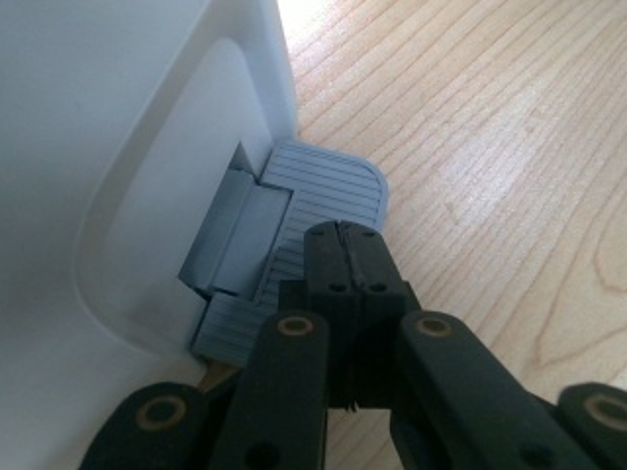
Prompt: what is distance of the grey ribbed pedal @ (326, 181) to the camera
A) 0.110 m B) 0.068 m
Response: A)

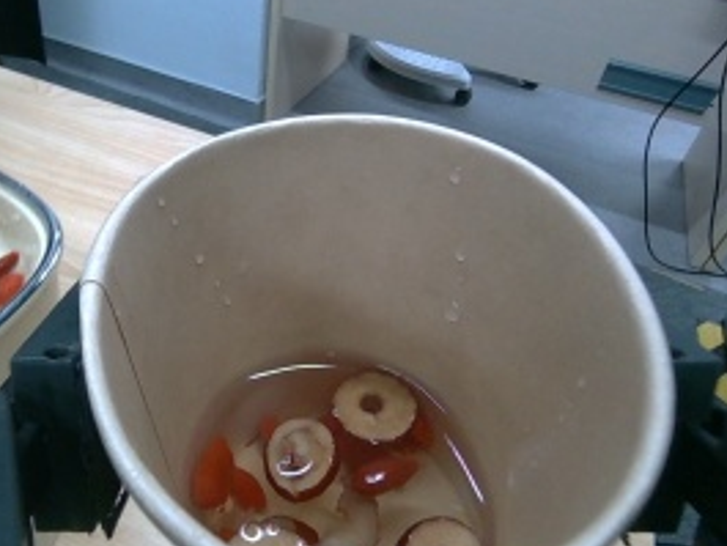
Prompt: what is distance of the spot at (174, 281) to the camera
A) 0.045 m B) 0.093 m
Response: B)

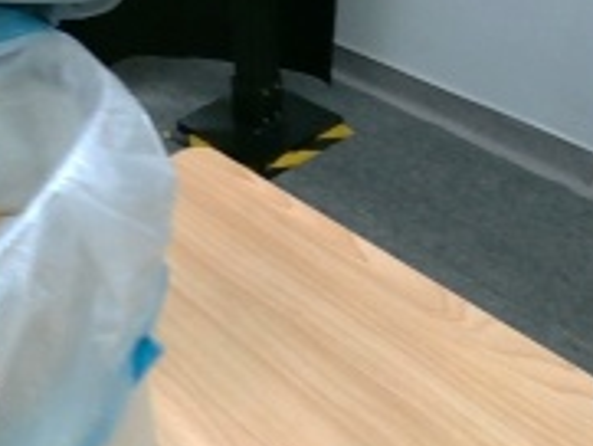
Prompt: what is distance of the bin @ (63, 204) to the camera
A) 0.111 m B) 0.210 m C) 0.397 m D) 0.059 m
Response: B)

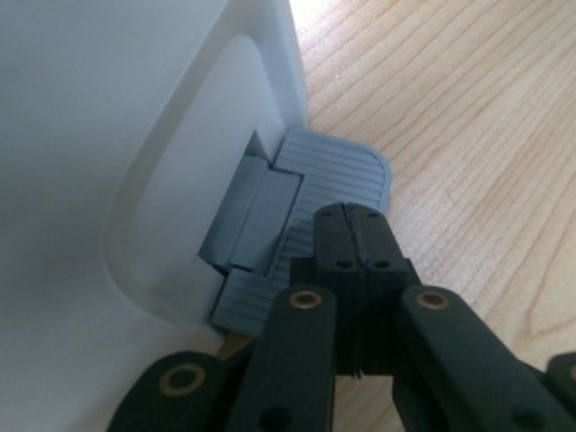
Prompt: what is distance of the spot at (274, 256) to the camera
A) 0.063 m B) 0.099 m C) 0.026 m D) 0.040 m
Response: B)

